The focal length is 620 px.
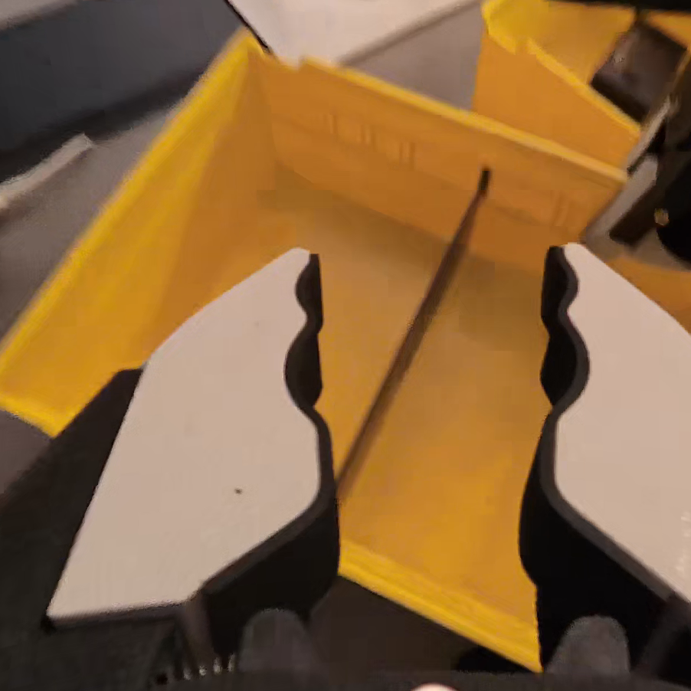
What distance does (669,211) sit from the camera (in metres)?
0.233

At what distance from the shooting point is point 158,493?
0.079 m

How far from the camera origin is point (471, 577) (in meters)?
0.339

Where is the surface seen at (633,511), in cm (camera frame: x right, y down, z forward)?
(3.4, 1.9, 6.9)

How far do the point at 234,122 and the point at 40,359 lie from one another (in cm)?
15.4

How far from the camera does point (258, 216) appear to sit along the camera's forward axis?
407 mm

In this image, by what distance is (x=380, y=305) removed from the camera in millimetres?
388

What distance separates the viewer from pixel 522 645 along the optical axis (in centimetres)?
24.3

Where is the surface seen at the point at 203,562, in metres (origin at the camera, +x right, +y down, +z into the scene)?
(-0.014, 0.022, 0.070)

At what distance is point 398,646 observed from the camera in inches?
13.23

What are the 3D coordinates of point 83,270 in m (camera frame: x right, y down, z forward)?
(-0.111, -0.035, 0.294)

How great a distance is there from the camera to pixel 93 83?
442 millimetres

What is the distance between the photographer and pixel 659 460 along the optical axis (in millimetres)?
74
